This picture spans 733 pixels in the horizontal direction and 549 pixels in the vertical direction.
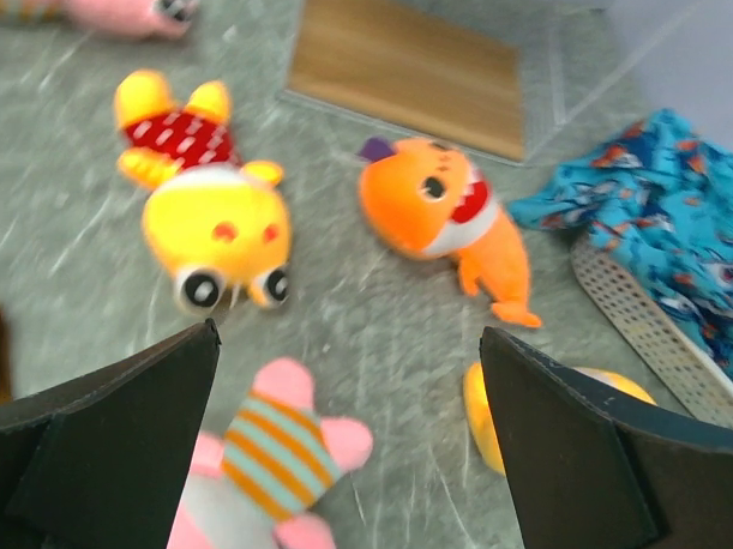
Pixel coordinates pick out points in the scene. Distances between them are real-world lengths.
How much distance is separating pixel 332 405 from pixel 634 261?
0.985ft

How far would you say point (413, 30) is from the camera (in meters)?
0.587

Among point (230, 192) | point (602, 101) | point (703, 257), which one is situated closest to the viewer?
point (230, 192)

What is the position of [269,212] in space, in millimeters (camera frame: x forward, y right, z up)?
(367, -76, 48)

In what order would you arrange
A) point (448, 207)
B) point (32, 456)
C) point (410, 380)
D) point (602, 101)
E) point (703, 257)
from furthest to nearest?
point (602, 101) → point (703, 257) → point (410, 380) → point (448, 207) → point (32, 456)

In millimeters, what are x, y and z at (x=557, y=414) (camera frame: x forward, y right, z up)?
(89, 36, -27)

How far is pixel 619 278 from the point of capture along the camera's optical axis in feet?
1.562

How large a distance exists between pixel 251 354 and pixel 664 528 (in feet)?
1.195

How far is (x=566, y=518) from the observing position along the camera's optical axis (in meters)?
0.084

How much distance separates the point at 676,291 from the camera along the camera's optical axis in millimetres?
430

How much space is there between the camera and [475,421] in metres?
0.411

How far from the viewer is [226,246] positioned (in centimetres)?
33.9

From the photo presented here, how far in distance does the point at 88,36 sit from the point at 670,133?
58.5 cm

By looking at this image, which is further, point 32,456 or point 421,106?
point 421,106

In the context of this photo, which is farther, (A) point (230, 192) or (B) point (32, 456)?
(A) point (230, 192)

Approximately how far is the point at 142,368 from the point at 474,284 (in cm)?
38.3

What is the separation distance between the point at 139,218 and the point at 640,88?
2.519 feet

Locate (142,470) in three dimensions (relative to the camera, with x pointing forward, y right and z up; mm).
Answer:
(101, -49, -43)

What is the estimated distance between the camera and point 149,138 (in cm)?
37.0

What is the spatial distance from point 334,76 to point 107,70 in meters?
0.225

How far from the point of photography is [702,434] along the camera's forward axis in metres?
0.065

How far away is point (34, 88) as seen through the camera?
1.374 feet

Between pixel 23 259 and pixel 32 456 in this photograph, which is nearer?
pixel 32 456
